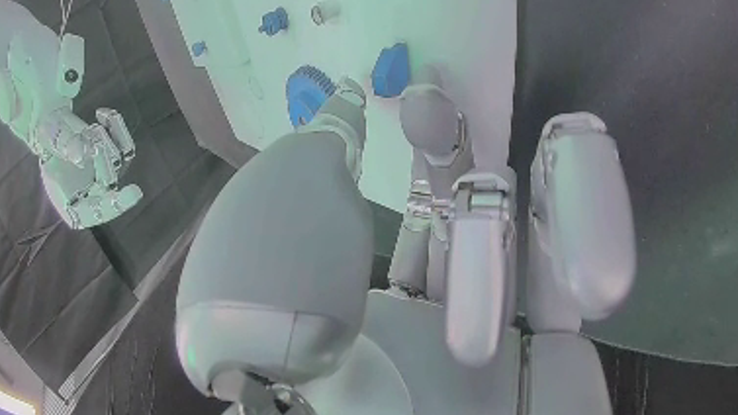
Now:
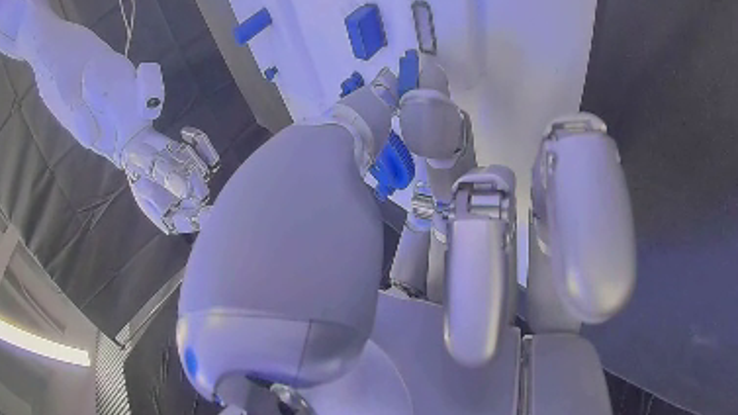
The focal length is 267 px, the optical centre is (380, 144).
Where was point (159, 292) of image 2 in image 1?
[102, 341]
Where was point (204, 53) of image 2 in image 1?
[149, 79]
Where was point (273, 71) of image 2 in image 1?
[201, 47]
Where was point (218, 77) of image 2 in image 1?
[162, 106]
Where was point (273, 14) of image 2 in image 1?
out of view
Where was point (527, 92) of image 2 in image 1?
out of view
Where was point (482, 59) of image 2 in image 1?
out of view
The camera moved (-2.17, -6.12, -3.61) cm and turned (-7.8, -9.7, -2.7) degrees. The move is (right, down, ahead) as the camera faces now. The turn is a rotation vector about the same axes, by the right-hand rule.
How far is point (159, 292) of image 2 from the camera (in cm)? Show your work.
Same point in image 1: (102, 341)
Lens distortion: too large to triangulate
Estimated depth ≈ 97.1 cm
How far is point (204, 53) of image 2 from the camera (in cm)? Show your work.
Same point in image 1: (149, 79)
Lens distortion: too large to triangulate
Estimated depth ≈ 98.2 cm
